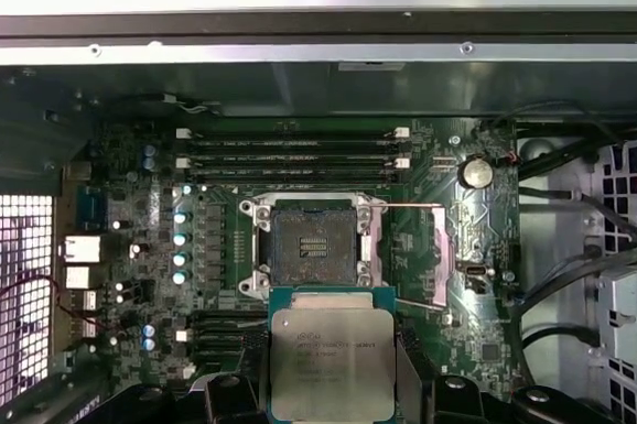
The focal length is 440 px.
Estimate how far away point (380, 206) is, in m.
0.29
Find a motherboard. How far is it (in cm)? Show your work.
Pixel: (228, 210)
Edge pixels: (119, 251), (517, 258)
Apparent size = sqrt((517 - 119)^2 + (258 - 251)^2) = 398 px
Actual size ≈ 27.6 cm
Depth = focal length * actual size / apparent size = 440 * 27.6 / 398 = 30.5 cm
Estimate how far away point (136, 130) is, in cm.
31.1
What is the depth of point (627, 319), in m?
0.22
